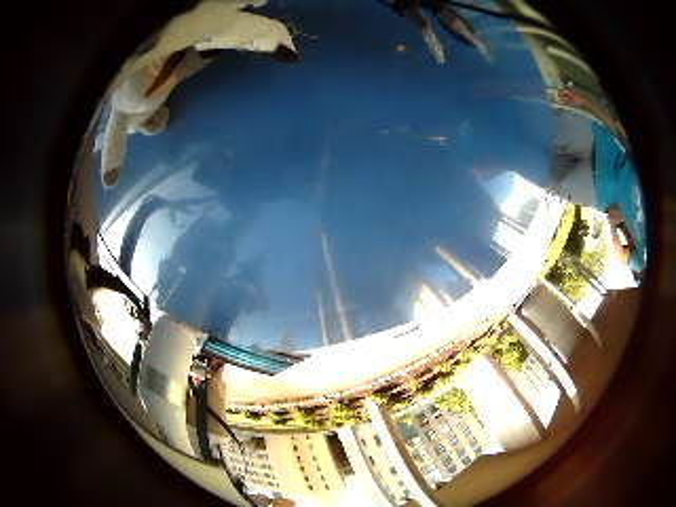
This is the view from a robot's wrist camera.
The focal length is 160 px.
The camera sees the spot at pixel (282,286) at a depth of 16 centimetres.
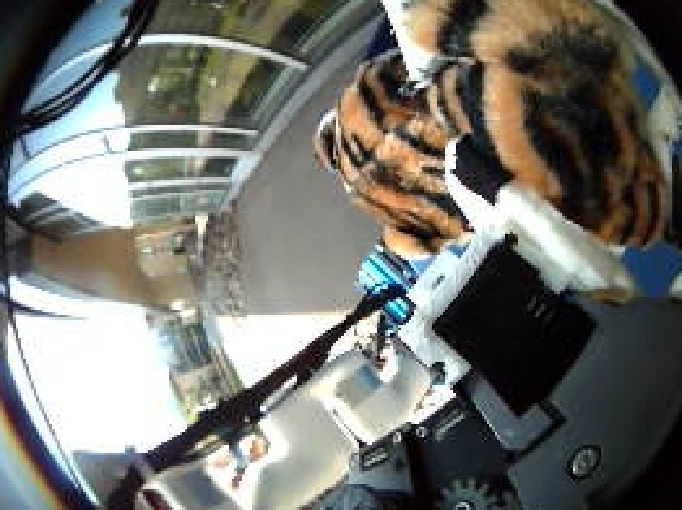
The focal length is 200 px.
The camera sees the spot at pixel (188,178) at a depth of 264 centimetres.
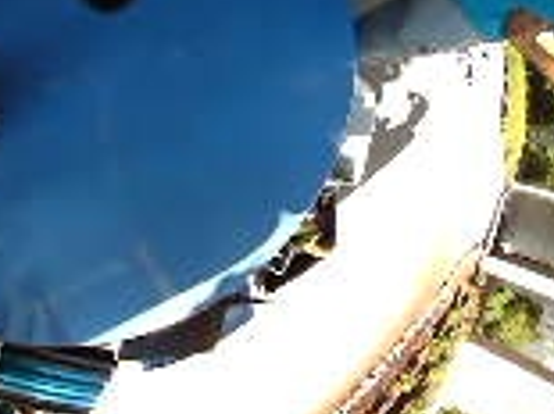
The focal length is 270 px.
The camera sees the spot at pixel (359,108) at a depth of 98 centimetres.
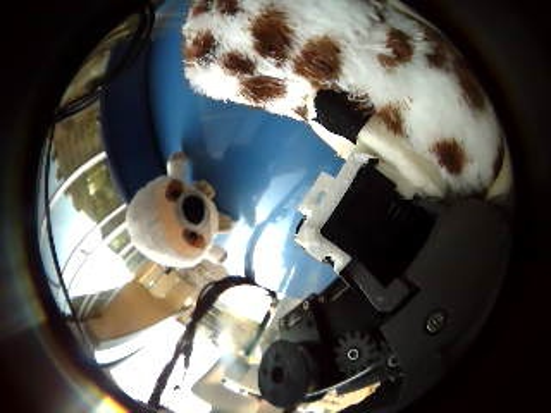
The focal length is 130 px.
The camera sees the spot at pixel (233,228) at a depth of 19 centimetres.
